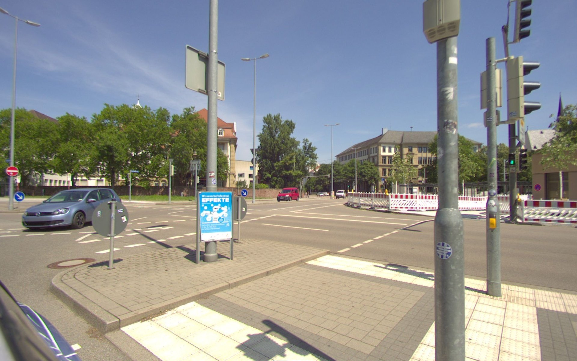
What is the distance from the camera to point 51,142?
58015mm

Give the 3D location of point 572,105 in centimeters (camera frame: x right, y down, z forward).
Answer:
(6011, -1506, 6245)

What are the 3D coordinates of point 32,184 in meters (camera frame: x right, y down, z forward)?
(-64.18, 1.19, 76.63)

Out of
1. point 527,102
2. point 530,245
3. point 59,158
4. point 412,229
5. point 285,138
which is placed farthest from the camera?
point 285,138

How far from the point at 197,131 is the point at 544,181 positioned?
2229 inches

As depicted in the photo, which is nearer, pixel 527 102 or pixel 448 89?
pixel 448 89

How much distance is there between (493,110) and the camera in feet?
13.6

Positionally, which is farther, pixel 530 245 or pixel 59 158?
pixel 59 158

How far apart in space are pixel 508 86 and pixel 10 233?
1395 centimetres

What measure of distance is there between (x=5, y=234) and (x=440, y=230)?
14313 mm

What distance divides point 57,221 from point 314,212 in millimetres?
12483

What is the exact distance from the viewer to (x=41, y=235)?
939cm

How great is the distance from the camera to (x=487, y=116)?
4283 mm

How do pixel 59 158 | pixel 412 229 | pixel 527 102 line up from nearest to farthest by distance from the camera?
1. pixel 527 102
2. pixel 412 229
3. pixel 59 158

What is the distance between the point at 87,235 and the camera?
31.8 feet

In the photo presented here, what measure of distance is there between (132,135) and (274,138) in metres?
34.2

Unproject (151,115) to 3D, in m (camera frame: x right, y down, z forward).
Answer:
(-26.85, -12.69, 60.87)

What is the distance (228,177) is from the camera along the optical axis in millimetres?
79638

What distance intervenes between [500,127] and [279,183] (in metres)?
70.6

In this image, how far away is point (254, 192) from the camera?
69499mm

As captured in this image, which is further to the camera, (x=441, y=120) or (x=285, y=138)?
(x=285, y=138)

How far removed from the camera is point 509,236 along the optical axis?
346 inches

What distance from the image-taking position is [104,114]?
58.8 metres
